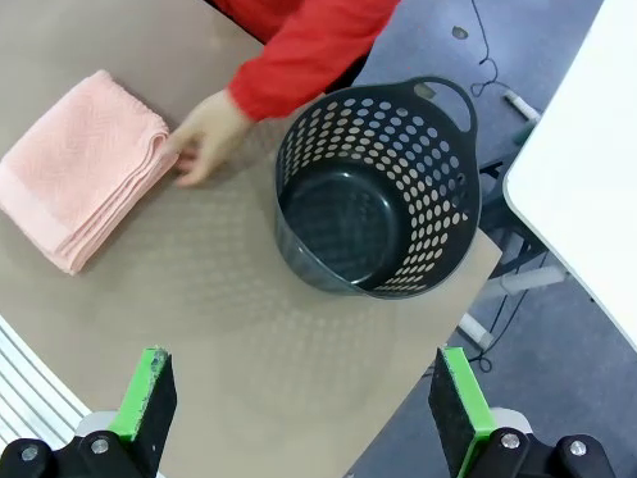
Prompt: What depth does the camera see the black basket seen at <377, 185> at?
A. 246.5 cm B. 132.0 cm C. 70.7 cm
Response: C. 70.7 cm

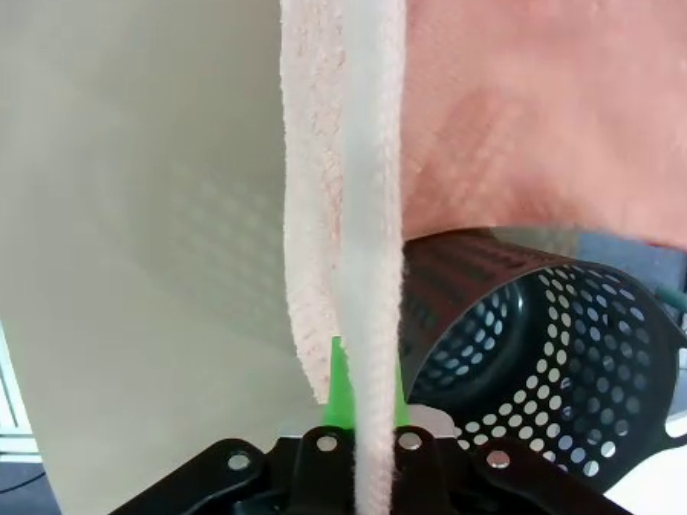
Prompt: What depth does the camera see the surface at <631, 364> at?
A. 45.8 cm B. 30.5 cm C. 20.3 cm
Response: A. 45.8 cm

